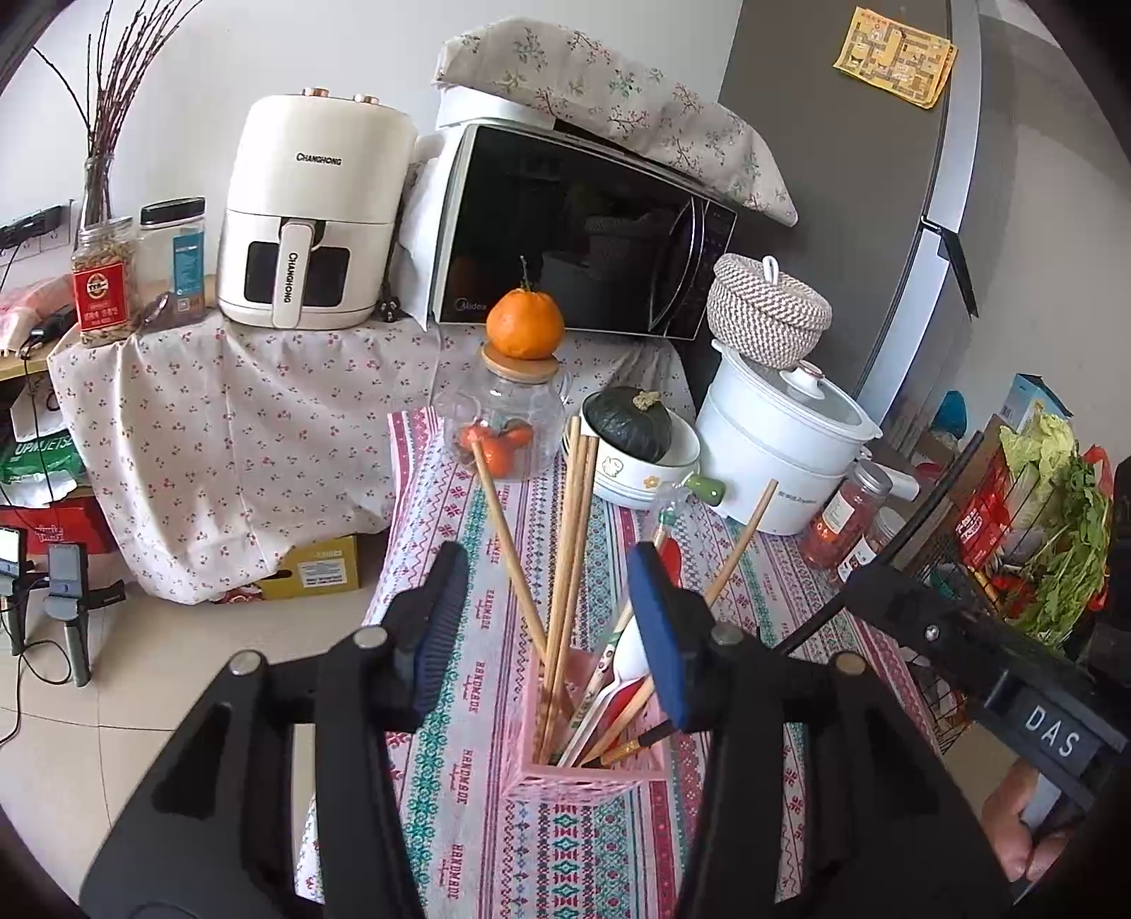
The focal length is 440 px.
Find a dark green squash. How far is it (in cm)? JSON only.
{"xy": [626, 416], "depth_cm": 45.4}
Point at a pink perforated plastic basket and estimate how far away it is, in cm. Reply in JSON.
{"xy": [567, 789], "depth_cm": 18.5}
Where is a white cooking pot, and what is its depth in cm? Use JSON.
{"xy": [787, 425], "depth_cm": 41.8}
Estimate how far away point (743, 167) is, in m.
0.500
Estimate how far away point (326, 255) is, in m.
0.419
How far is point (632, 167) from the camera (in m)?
0.464
